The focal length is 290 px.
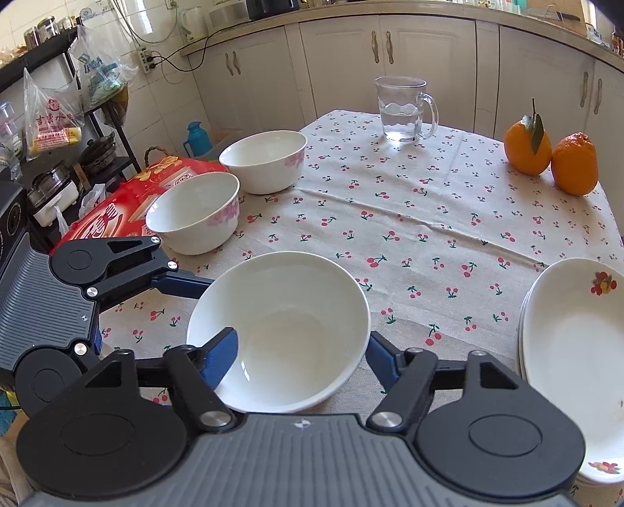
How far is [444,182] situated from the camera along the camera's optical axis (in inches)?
12.55

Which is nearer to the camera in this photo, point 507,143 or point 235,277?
point 235,277

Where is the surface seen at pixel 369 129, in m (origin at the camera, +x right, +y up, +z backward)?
(0.115, 0.239, -0.453)

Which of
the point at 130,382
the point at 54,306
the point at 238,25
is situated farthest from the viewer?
the point at 238,25

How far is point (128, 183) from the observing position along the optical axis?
561mm

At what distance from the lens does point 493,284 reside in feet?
0.697

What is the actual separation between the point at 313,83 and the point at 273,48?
0.910ft

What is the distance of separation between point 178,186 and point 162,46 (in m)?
1.612

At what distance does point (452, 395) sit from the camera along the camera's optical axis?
150 millimetres

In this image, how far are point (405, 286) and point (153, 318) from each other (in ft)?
0.760

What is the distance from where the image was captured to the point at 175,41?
3.985 feet

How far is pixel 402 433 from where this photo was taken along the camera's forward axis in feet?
0.176

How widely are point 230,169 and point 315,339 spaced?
23.0 centimetres

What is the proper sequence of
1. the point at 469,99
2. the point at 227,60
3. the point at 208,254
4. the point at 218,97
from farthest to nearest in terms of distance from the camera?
the point at 218,97
the point at 227,60
the point at 469,99
the point at 208,254

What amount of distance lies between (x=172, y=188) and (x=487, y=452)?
0.360m

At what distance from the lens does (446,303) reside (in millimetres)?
212

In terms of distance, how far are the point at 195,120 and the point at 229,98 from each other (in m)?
0.293

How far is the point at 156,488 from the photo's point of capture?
0.114ft

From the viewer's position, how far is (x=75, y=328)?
118 mm

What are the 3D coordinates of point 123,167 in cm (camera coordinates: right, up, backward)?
(-81.8, 45.8, -108.2)

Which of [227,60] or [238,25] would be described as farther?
[227,60]

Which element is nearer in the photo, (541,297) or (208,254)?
(541,297)

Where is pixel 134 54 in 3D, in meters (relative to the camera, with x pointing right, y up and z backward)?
(-0.929, 1.177, -1.069)
